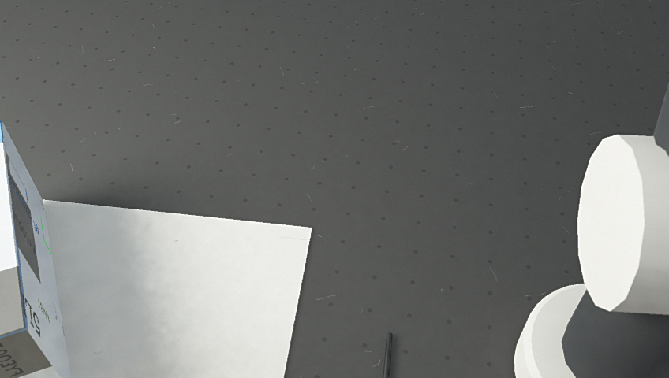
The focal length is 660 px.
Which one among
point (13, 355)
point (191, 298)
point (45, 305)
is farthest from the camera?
point (191, 298)

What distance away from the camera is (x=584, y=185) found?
1.137ft

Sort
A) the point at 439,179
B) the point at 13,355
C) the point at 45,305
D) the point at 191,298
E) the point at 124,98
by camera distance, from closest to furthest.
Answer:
the point at 13,355, the point at 45,305, the point at 191,298, the point at 439,179, the point at 124,98

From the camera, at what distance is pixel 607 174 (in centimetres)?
31.5

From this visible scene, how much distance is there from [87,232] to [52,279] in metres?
0.05

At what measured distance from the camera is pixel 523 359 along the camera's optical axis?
415mm

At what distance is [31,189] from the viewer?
0.49m

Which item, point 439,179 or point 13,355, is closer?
point 13,355

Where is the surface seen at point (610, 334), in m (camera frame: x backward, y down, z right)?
(-0.353, 0.078, 0.147)

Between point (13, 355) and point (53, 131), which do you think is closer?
point (13, 355)

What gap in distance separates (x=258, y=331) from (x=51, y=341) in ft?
0.43

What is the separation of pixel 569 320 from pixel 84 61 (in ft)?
1.65

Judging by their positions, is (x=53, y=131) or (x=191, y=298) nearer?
(x=191, y=298)

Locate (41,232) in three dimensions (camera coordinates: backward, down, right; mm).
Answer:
(-482, 32, -214)

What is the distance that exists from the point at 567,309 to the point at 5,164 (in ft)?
1.25

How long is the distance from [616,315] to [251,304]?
0.793ft

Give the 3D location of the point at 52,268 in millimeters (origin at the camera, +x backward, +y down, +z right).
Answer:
(-483, 58, -206)

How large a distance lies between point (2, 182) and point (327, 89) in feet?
0.98

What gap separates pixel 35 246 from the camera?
44.8 cm

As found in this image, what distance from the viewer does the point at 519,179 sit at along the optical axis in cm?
55.0

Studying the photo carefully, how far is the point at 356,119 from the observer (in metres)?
0.60

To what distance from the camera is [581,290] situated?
0.44 m

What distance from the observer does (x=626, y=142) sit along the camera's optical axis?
295mm
